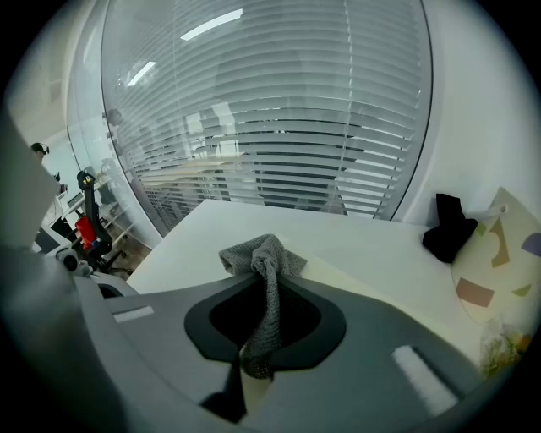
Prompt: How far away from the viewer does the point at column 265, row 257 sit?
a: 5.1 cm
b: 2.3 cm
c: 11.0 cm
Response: c

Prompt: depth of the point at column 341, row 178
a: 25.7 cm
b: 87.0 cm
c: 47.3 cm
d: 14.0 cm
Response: a

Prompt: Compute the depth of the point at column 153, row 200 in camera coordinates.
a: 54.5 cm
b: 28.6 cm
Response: a

